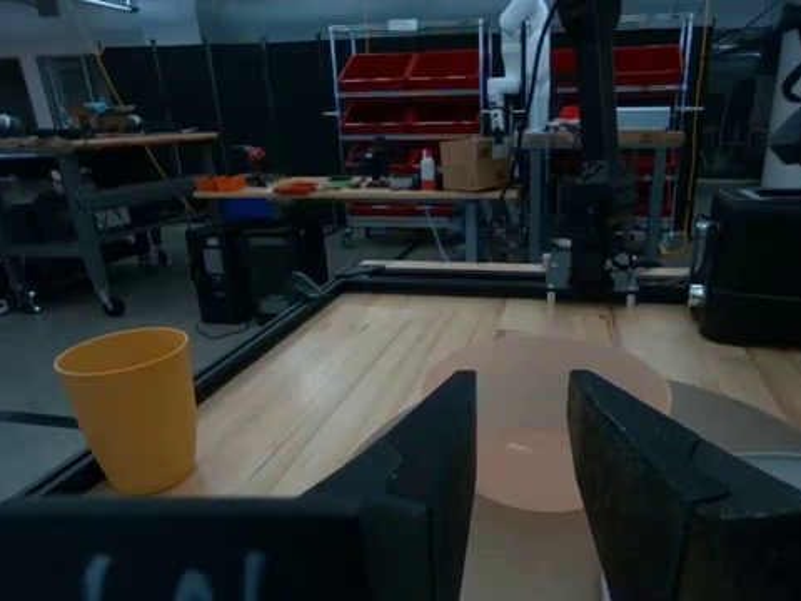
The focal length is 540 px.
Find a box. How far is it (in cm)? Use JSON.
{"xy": [473, 172], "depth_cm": 284.9}
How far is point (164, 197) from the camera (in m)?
3.610
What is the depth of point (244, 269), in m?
3.195
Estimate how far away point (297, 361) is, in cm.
59.0
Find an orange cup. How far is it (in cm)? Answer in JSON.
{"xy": [154, 433], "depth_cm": 36.7}
